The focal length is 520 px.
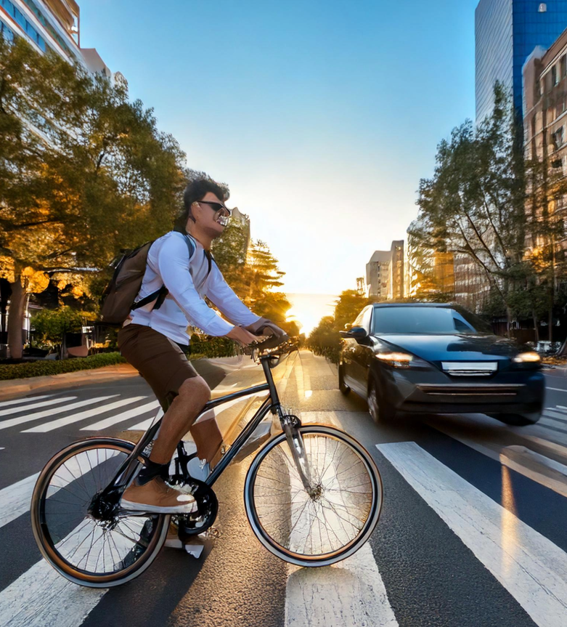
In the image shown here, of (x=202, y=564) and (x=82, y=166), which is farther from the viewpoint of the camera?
(x=82, y=166)

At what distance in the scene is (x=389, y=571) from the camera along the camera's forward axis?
2727mm

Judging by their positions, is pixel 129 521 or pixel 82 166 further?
pixel 82 166

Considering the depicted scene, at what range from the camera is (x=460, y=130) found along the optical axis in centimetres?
3466

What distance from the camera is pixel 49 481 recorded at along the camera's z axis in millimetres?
2643

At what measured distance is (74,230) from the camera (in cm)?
1658

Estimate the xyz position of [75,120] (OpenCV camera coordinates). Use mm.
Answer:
(-6824, -6347, 17094)

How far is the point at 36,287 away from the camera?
793 inches

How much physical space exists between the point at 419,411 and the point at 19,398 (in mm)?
10055

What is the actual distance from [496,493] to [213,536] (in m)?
2.22

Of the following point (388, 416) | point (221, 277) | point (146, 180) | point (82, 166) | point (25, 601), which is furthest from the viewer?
point (146, 180)

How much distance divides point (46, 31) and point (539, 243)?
4903cm

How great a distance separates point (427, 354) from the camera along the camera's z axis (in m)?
5.90

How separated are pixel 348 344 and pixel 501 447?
3.54m

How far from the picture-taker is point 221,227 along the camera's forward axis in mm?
2895

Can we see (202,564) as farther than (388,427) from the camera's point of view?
No

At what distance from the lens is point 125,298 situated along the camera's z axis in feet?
8.46

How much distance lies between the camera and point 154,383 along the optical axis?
265 centimetres

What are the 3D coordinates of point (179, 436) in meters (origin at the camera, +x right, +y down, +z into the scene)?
(-0.51, 0.60, 2.56)

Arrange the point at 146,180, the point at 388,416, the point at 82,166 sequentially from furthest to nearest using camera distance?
the point at 146,180
the point at 82,166
the point at 388,416

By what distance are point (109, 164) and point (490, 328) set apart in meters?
15.6

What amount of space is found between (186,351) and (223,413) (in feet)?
2.19

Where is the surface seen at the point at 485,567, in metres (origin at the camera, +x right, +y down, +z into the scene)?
(1.07, 1.34, 2.76)
